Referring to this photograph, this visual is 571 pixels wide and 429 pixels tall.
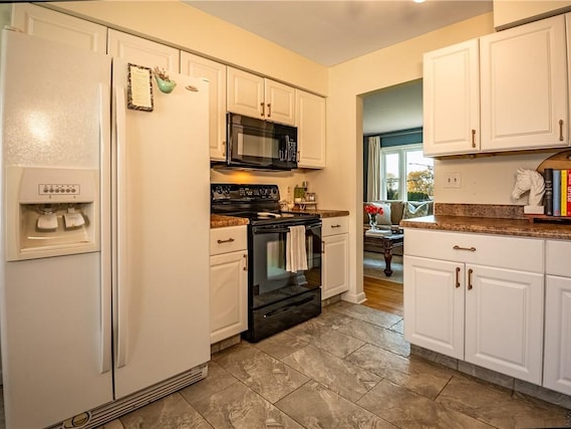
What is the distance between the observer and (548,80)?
68.5 inches

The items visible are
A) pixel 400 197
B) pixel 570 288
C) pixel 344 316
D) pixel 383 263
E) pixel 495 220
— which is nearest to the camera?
pixel 570 288

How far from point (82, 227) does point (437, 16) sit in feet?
8.89

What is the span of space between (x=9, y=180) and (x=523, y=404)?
2549mm

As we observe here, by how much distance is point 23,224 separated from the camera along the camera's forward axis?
1.33 meters

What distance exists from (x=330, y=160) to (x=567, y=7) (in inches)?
80.4

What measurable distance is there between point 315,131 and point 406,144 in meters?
3.85

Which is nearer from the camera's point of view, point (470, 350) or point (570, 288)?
point (570, 288)

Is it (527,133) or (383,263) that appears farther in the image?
(383,263)

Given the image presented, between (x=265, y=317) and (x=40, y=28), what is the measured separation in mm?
2223

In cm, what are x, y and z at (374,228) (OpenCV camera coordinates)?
(140, 22, 481)

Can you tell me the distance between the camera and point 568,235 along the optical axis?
1.43 m

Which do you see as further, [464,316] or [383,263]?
[383,263]

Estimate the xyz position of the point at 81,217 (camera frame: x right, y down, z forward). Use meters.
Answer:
(-0.90, 0.01, 1.44)

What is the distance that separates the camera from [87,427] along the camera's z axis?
4.88ft

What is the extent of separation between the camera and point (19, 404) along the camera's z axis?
51.3 inches

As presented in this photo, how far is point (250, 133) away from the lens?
263cm

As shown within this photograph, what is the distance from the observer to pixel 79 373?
143cm

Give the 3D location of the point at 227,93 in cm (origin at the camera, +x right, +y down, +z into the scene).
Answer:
(-46, -96, 253)

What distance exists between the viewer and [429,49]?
2.54 m

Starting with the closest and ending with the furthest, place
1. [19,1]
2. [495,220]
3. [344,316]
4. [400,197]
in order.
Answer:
[19,1] < [495,220] < [344,316] < [400,197]

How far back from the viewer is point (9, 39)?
1.26m

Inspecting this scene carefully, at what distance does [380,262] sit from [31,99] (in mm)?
4565
